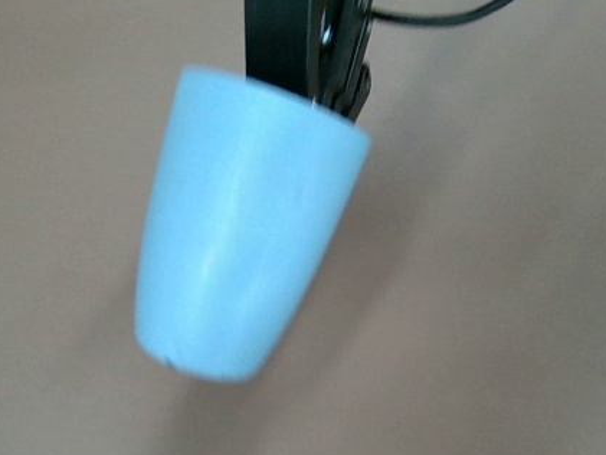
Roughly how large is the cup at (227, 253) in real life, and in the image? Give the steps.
Physical size: about 13.3 cm
Opposite edges: (188, 373), (282, 89)
Size in pixels = sqrt((282 - 188)^2 + (373 - 89)^2) = 299 px
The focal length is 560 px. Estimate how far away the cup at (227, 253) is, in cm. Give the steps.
Depth = focal length * physical size / size in pixels = 560 * 13.3 / 299 = 24.9 cm
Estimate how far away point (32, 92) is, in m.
0.563
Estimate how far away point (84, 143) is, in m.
0.563
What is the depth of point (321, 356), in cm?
56.6
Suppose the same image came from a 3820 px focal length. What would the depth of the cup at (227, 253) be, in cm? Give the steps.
Depth = focal length * physical size / size in pixels = 3820 * 13.3 / 299 = 169.9 cm
